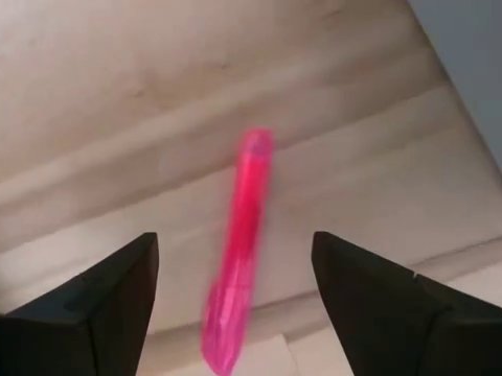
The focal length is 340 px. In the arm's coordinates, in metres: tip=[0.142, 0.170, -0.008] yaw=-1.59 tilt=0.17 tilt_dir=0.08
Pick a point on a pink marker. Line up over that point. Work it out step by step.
Pink marker: at (229, 302)
Spot straight below the gripper: (237, 242)
Gap right in the image ~ -0.003 m
Gap up in the image ~ -0.023 m
Image right, in the arm's axes = (cos(yaw), sin(yaw)) = (cos(-1.59), sin(-1.59)) = (-0.019, -1.000)
Image up, in the arm's axes = (-sin(yaw), cos(yaw)) = (1.000, -0.019)
Move = gap right * image right + gap up * image up = -0.003 * (-0.019, -1.000) + (-0.023) * (1.000, -0.019) = (-0.023, 0.003) m
New position = tip + move = (0.142, 0.170) + (-0.023, 0.003) = (0.119, 0.173) m
Distance to move = sqrt((-0.023)**2 + 0.003**2) = 0.023 m
Lined up to begin with (within 0.02 m)? 0.023 >= 0.02, so no
